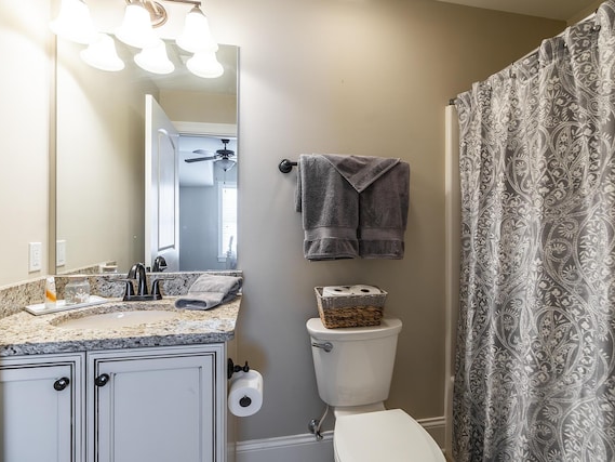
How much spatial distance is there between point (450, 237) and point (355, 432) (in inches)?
39.7

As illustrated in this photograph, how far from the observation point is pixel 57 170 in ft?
4.40

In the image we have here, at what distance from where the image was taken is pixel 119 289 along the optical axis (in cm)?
137

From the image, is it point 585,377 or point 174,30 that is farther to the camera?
point 174,30

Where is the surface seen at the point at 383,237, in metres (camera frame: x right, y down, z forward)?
(0.35, 0.03, 1.35)

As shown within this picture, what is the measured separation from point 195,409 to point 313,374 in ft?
2.41

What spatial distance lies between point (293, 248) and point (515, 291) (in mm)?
958

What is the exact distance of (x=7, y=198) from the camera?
3.62 feet

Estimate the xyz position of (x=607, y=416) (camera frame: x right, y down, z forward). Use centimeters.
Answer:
(86, 53, 81)

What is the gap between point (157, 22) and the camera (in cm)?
132

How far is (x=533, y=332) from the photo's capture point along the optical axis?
1005 millimetres

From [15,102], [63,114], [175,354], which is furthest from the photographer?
[63,114]

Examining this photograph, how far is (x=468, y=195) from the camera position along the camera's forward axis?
1.42 meters

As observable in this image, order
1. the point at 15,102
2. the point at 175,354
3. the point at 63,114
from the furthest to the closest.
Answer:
1. the point at 63,114
2. the point at 15,102
3. the point at 175,354

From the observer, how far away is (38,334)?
0.88 metres

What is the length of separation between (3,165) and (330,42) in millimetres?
1423

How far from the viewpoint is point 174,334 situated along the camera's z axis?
856 millimetres

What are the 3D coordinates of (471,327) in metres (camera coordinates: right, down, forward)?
(0.75, 0.44, 1.32)

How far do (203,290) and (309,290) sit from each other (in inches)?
19.6

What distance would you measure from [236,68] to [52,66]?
2.49ft

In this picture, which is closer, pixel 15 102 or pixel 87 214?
pixel 15 102

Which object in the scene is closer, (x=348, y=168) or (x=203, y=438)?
(x=203, y=438)

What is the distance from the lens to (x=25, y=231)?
46.8 inches
